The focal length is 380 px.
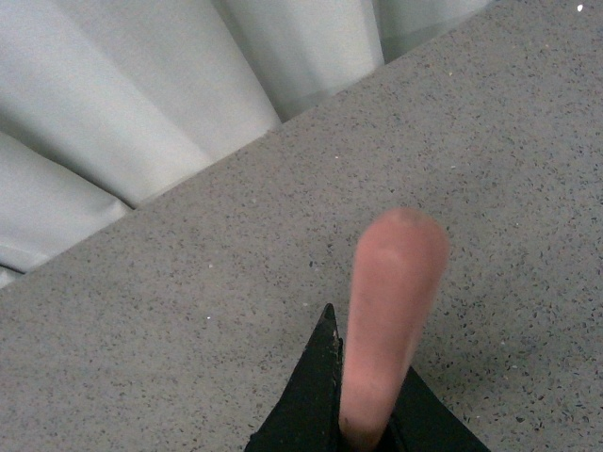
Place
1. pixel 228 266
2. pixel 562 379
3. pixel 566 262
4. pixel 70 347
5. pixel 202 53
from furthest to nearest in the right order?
pixel 70 347
pixel 228 266
pixel 202 53
pixel 566 262
pixel 562 379

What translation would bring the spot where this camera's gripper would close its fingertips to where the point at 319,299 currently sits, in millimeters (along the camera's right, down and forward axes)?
(5, 26, 164)

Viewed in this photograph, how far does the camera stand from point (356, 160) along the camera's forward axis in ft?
0.972

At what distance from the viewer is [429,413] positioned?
0.063 meters

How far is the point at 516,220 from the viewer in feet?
0.795

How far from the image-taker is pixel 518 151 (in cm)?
25.8

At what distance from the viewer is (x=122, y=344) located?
0.306 metres

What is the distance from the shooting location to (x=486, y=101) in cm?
28.0

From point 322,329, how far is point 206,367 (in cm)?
21.7

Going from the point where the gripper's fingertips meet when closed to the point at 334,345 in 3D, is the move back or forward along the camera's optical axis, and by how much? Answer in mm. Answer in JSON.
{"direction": "back", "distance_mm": 19}

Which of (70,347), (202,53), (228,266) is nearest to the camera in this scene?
(202,53)

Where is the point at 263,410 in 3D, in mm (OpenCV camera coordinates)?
(-26, 120, 250)

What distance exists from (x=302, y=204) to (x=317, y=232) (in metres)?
0.027

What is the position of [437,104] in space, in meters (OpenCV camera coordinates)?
(0.106, -0.099, 0.292)

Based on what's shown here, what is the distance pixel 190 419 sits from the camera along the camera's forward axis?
0.265 meters

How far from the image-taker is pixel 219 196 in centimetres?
32.7

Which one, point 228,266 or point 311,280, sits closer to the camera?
point 311,280

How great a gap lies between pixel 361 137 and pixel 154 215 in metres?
0.197

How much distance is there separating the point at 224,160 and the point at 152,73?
0.346ft

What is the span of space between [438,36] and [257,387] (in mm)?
315

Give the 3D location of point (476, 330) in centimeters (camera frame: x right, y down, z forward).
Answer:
(10.6, 6.1, 22.6)

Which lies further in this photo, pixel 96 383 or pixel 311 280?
pixel 96 383

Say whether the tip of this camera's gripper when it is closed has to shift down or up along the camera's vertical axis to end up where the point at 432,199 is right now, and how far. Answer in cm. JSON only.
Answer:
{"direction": "up", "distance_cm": 4.5}

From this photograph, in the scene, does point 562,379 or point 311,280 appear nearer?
point 562,379

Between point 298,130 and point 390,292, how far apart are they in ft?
0.969

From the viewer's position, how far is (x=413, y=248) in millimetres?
44

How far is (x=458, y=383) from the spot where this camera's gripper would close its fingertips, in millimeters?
161
